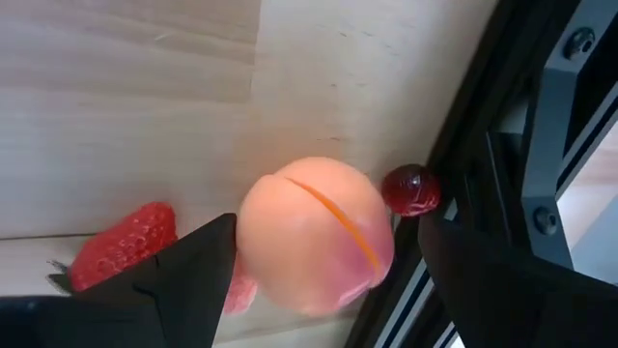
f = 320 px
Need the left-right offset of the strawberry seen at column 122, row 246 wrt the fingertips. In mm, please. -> Left by 68 millimetres
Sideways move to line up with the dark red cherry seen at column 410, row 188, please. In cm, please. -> Right by 3.1 centimetres
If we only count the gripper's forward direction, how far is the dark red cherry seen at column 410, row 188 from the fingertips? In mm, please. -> 20 millimetres
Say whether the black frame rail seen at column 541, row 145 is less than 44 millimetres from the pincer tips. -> No
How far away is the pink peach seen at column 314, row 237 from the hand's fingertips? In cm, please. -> 1.8 centimetres
